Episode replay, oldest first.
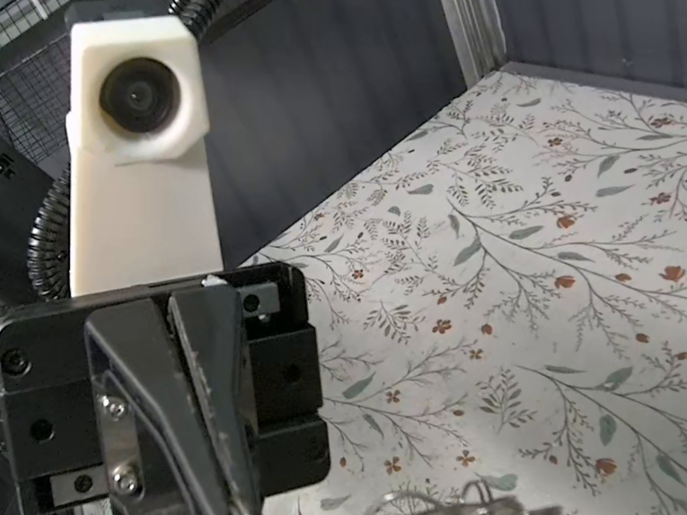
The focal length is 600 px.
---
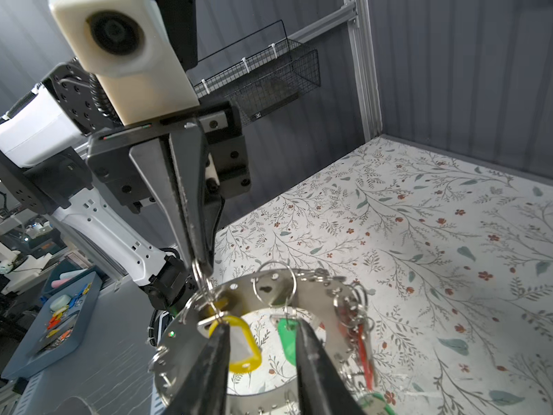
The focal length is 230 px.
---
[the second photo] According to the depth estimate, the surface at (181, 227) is 0.120 m from the camera.
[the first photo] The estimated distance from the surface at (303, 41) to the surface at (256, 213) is 0.225 m.
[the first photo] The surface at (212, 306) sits 0.169 m from the camera.
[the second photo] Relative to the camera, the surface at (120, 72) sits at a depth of 0.101 m.
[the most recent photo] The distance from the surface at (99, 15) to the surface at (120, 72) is 0.022 m.
